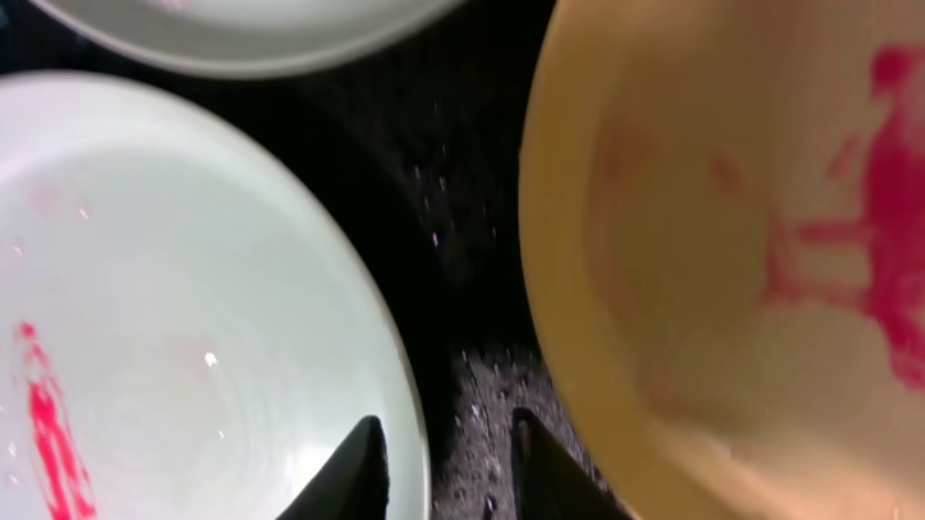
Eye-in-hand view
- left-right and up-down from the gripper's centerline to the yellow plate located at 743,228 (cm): 6 right; 4 up
